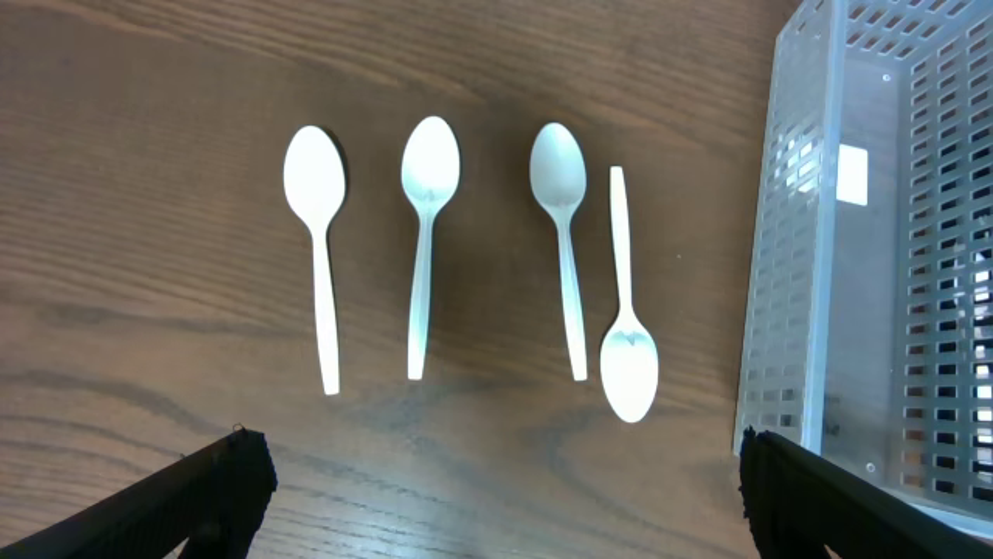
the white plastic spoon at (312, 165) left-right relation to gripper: left
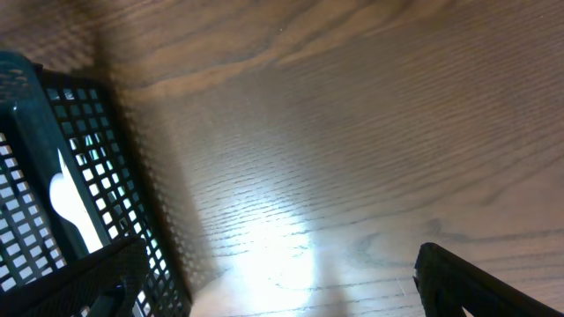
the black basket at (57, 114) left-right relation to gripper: left
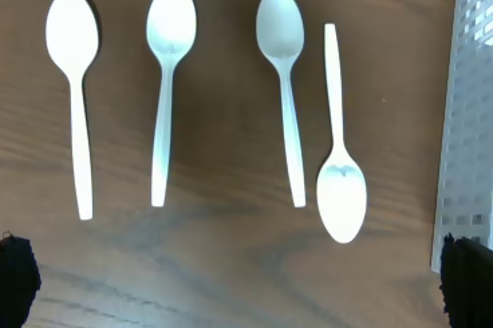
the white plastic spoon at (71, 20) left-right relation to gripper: left
